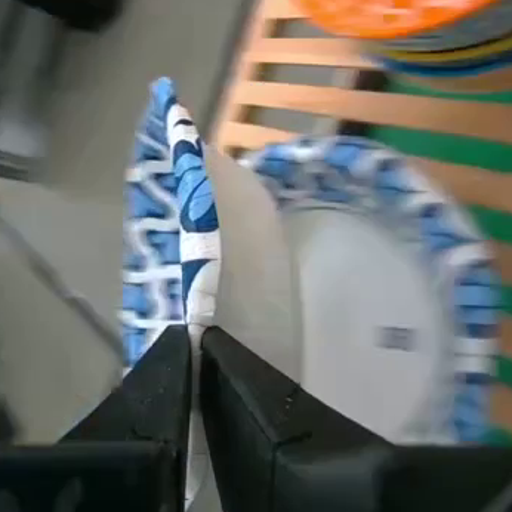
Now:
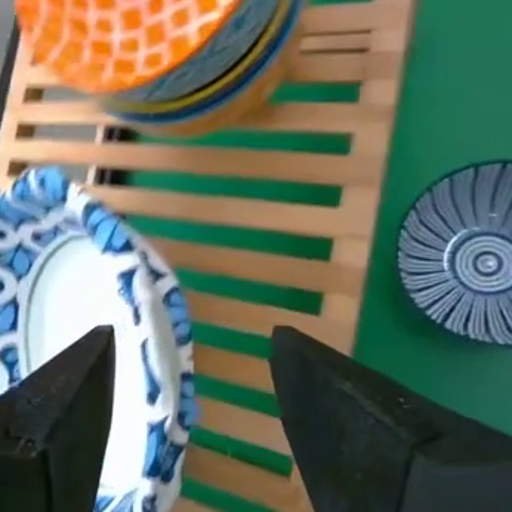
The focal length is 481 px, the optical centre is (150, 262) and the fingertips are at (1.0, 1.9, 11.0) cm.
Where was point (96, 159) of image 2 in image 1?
[344, 109]
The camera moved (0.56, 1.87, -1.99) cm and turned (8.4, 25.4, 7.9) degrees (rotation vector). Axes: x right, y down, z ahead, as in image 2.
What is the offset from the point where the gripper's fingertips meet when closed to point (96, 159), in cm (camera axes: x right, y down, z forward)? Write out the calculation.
Same point in image 1: (344, 109)
Lens distortion: small
Without the rotation = (344, 109) rotated by (-8.4, -25.4, -7.9) degrees = (103, 183)
Parallax in y = 183 - 159 = 24 px
Pixels from centre = 183 - 262 = -79 px
Depth = (focal length * move down - pixels from centre * move ahead) / parallax = (481 * 1.87 - (-79) * (-1.99)) / 24 = (899.47 - 157.21) / 24 = 742.26 / 24 = 30.9 cm
Right of the camera = (x - centre x) * depth / focal length = (96 - 150) * 30.9 / 481 = -3.5 cm
Down from the camera = (y - centre y) * depth / focal length = (159 - 262) * 30.9 / 481 = -6.6 cm
From the fingertips = (right, down, depth) - fingertips = (-3.5, -6.6, 30.9) - (1.0, 1.9, 11.0) = (-4.5, -8.5, 19.9) cm
Between the fingers? no
